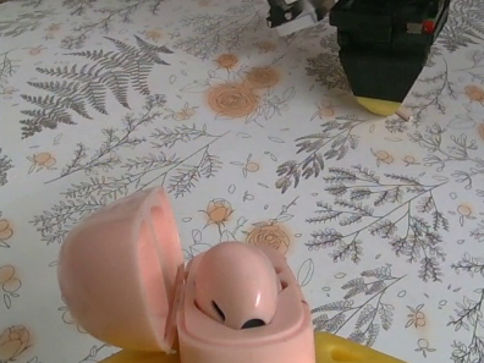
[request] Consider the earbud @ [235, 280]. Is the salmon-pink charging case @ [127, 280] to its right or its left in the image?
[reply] Left
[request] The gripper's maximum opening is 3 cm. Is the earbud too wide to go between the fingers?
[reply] No
